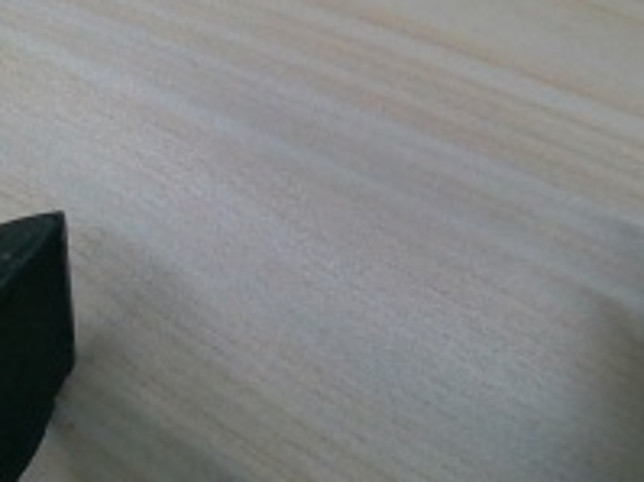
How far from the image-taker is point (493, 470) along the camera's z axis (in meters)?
0.099

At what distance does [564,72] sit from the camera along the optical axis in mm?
128

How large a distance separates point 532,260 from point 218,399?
0.173ft

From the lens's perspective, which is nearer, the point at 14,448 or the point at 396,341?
the point at 14,448

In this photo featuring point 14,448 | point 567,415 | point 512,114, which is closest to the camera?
point 14,448

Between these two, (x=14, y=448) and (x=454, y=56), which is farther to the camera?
(x=454, y=56)

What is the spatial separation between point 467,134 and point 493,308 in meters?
0.031

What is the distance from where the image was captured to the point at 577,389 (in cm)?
10.4

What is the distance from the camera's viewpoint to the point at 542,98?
12.5 cm

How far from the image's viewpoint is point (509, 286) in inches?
4.34

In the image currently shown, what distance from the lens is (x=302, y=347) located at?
10.5 centimetres

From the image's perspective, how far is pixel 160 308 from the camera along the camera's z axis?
10.6cm

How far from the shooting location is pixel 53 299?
0.258 feet

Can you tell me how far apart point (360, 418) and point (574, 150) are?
5.8 cm

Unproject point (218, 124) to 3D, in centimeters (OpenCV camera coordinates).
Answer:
(-1.8, -2.0, 12.0)

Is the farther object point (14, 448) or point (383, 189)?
point (383, 189)

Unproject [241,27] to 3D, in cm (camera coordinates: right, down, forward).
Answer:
(-1.5, -4.0, 12.9)

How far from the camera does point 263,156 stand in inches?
4.64

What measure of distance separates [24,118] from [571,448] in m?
0.101

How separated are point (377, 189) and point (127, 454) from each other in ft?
0.182

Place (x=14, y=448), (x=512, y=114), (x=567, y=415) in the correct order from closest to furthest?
1. (x=14, y=448)
2. (x=567, y=415)
3. (x=512, y=114)

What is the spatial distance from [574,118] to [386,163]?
0.114ft

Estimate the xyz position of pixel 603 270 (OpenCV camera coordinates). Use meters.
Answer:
(0.044, 0.004, 0.112)
